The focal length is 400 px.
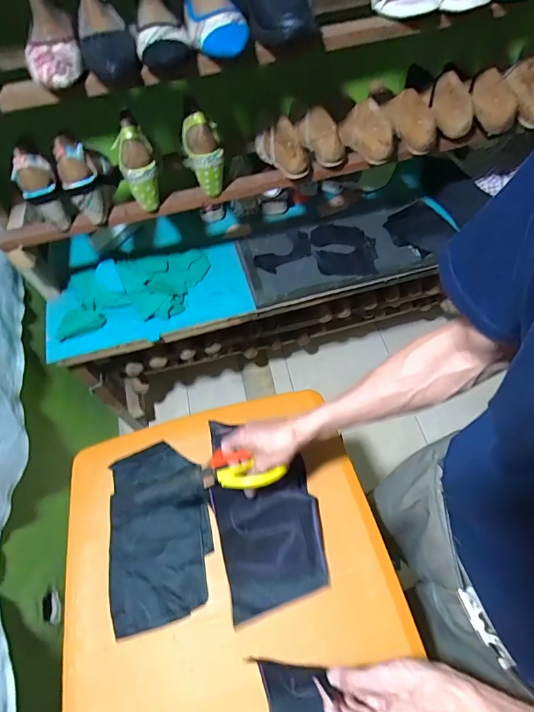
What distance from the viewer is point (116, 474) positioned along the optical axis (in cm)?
70.5

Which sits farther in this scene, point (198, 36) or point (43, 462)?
point (43, 462)

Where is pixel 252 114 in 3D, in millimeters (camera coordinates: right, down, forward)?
(-35, -578, 964)

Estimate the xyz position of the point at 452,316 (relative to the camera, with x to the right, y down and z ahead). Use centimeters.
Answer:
(63.9, -13.5, 138.6)

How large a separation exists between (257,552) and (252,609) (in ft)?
0.25

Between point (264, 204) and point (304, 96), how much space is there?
0.28 m

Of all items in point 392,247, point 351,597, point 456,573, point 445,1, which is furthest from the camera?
point 392,247

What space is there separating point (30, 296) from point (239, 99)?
71.7cm

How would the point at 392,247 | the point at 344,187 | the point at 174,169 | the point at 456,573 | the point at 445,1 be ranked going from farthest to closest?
the point at 344,187 > the point at 392,247 > the point at 174,169 > the point at 445,1 > the point at 456,573

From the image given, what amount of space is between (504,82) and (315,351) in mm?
1023

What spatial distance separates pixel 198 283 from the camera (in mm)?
1053

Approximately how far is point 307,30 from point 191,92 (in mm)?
233

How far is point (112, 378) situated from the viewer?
1.36 metres

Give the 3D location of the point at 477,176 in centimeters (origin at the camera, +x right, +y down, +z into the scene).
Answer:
(61.1, -52.0, 116.8)

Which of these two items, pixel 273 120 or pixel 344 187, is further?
pixel 344 187

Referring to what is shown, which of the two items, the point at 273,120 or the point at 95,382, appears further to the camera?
the point at 95,382

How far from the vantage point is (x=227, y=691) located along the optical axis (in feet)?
1.79

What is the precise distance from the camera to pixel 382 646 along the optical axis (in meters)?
0.55

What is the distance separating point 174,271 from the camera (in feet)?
3.41

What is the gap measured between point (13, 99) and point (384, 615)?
3.187 feet

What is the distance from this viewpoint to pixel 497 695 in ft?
1.21

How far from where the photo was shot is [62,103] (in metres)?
0.62

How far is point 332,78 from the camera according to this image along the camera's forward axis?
1.02 m
